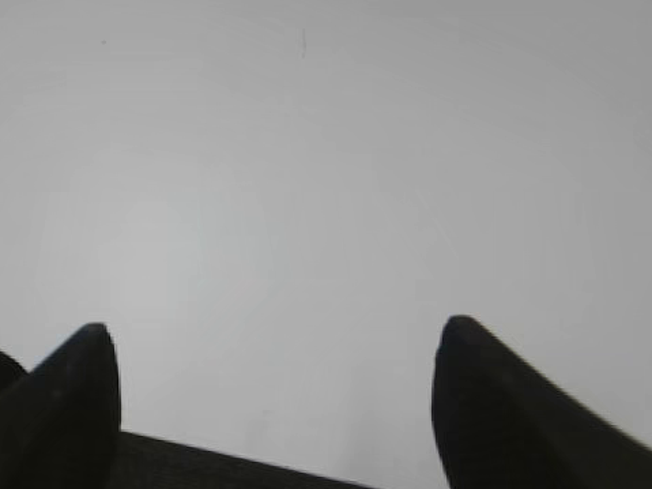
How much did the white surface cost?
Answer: I can't tell the white surface's price from the photo.
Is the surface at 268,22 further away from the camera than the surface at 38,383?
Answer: yes
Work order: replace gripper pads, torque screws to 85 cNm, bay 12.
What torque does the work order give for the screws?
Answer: 85 cNm
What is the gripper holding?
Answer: Nothing
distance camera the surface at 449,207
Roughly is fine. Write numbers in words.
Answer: thirty-six centimetres
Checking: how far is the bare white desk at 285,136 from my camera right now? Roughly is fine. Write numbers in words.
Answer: thirty-seven centimetres
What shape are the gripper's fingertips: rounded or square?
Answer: Rounded
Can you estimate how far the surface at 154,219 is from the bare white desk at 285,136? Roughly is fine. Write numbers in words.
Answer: eight centimetres
